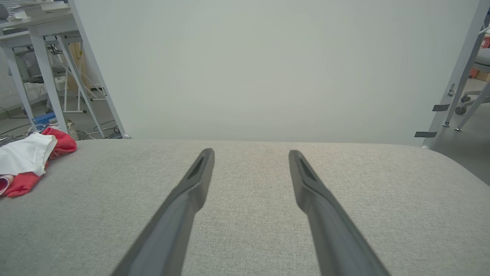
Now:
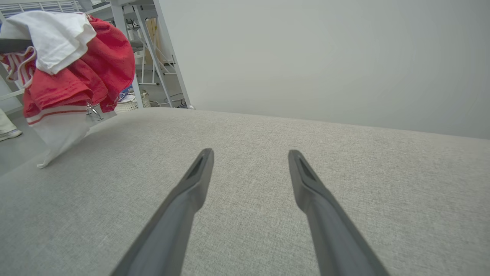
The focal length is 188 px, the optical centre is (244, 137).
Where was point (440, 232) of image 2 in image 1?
[284, 198]
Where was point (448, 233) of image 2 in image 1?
[288, 198]
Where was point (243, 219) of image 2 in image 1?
hidden
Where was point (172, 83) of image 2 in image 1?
[102, 110]
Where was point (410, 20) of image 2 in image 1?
[287, 67]
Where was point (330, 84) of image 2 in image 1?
[245, 111]
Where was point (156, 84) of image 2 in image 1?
[82, 112]
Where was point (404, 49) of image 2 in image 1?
[287, 86]
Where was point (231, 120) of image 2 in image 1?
[164, 146]
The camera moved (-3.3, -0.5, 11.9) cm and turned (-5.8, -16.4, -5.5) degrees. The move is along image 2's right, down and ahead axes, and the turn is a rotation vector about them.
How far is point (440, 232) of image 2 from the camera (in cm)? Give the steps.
In image 1: (284, 198)
Lens distortion: too large to triangulate
Depth by eye ≈ 15.0 cm
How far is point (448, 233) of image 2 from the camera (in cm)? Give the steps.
In image 1: (288, 198)
Lens distortion: too large to triangulate
Depth by eye ≈ 14.7 cm
